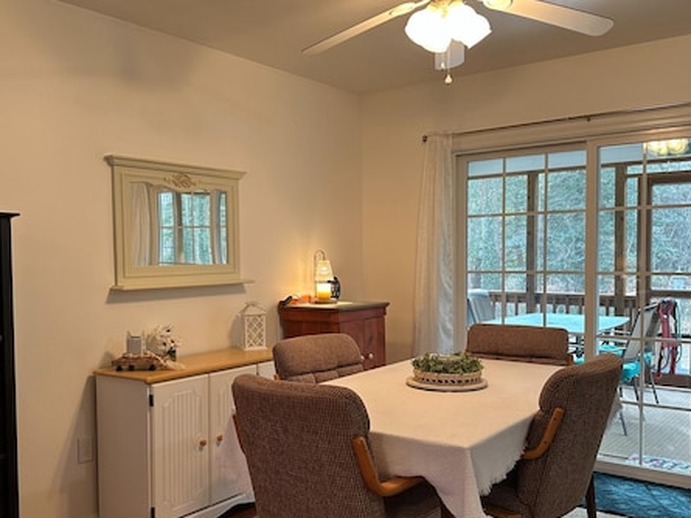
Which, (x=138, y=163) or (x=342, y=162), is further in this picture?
(x=342, y=162)

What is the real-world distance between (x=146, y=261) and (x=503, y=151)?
8.08ft

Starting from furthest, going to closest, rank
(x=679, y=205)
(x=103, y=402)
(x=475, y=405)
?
(x=679, y=205) > (x=103, y=402) > (x=475, y=405)

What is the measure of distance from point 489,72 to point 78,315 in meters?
2.98

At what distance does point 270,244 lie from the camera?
14.2 feet

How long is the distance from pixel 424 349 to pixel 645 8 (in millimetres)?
2407

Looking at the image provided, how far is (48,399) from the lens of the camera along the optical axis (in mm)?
3071

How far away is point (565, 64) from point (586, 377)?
2572 millimetres

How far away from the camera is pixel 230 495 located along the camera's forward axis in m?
3.46

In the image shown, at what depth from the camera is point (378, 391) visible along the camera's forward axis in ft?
8.80

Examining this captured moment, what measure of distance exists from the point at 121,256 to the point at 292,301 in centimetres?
129

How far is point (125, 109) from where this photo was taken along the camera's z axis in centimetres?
345

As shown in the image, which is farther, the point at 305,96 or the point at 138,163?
the point at 305,96

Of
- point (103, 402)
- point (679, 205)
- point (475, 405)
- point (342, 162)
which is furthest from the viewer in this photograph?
point (342, 162)

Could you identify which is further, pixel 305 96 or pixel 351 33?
pixel 305 96

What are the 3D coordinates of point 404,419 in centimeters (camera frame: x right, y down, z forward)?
(20, 54, 226)

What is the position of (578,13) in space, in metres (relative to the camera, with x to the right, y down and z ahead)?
(0.82, -0.87, 2.47)

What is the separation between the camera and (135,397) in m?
3.09

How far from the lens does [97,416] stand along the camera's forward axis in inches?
128

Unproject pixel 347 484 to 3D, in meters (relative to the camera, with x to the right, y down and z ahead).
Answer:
(0.00, 0.67, 1.98)

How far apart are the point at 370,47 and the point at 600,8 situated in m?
1.23

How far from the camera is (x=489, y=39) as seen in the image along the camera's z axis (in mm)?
3853

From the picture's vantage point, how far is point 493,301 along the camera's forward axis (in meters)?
4.69
